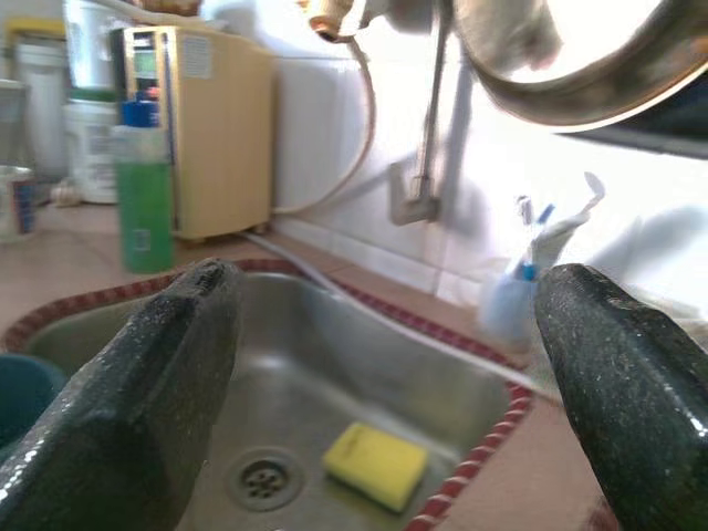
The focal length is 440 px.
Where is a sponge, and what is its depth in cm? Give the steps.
Pixel: (376, 461)
Opposite edges: (336, 440), (418, 485)
Size in pixels = sqrt((418 - 336)^2 + (485 - 440)^2) = 94 px
Real size: about 10.0 cm
Depth = focal length * real size / size in pixels = 440 * 10.0 / 94 = 46.8 cm
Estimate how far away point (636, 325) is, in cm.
6.9
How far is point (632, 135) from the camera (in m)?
0.381
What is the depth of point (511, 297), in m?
0.431
